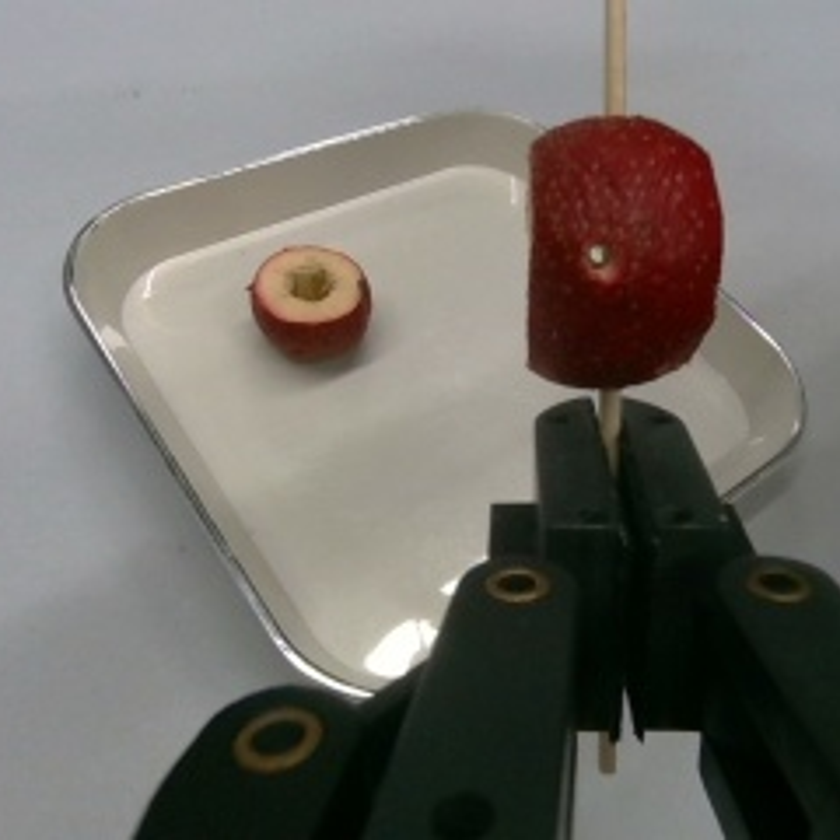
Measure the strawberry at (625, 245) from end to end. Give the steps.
True size ≈ 3.0 cm
Edges: (622, 387), (628, 117)
Size in the image = sqrt((628 - 622)^2 + (387 - 117)^2) = 270 px
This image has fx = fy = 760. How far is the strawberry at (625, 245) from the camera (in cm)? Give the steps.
Depth = focal length * true size / size in the image = 760 * 3.0 / 270 = 8.4 cm
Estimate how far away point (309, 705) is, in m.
0.060
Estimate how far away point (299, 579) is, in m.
0.164
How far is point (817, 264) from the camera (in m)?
0.266
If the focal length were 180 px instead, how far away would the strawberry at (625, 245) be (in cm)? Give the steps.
Depth = focal length * true size / size in the image = 180 * 3.0 / 270 = 2.0 cm
